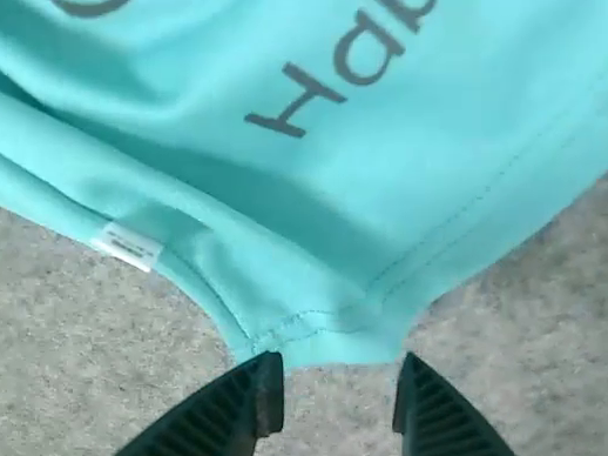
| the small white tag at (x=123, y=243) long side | 0.018 meters. |
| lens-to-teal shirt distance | 0.150 meters. |
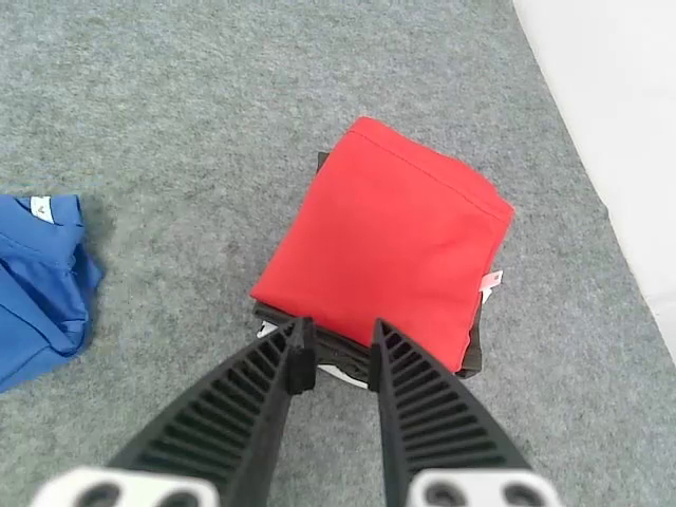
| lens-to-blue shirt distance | 0.296 meters. |
